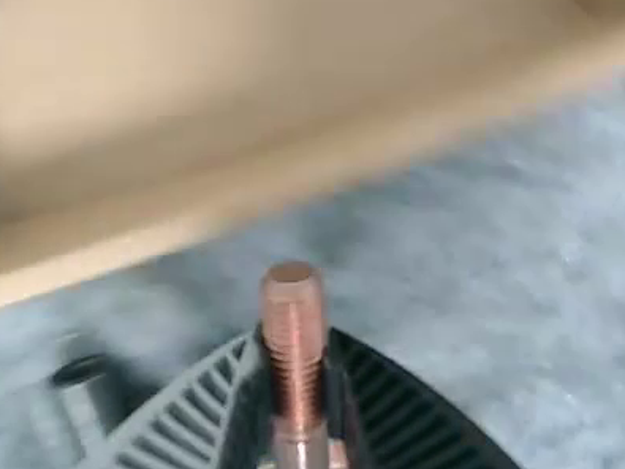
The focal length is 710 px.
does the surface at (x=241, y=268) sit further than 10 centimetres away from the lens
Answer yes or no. Yes.
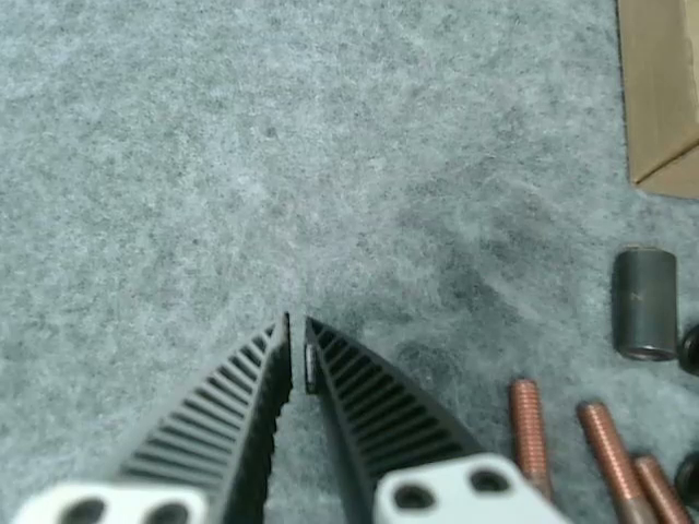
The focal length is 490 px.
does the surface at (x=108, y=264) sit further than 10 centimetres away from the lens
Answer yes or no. Yes.
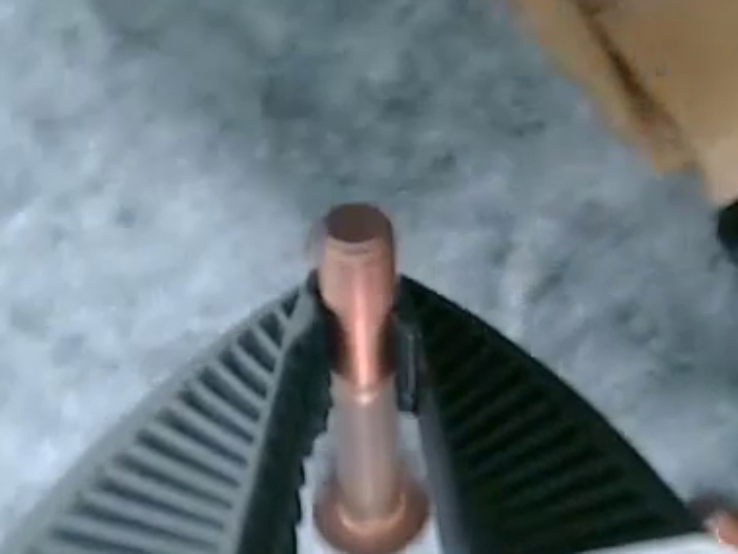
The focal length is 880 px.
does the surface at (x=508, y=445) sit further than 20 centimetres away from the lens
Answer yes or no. No.
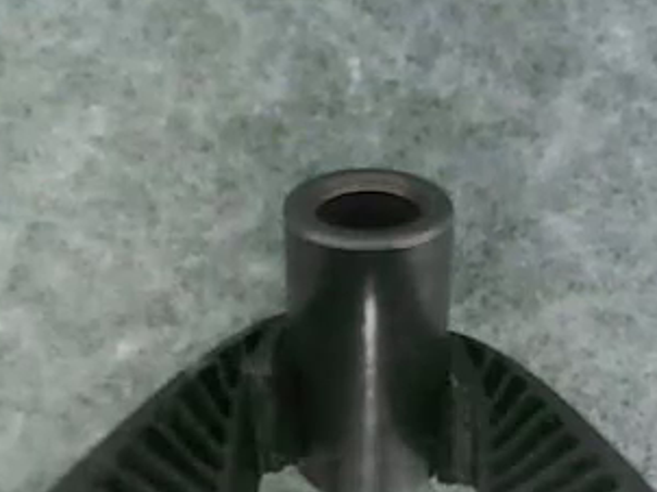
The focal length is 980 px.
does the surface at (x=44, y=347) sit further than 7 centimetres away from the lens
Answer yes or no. Yes.
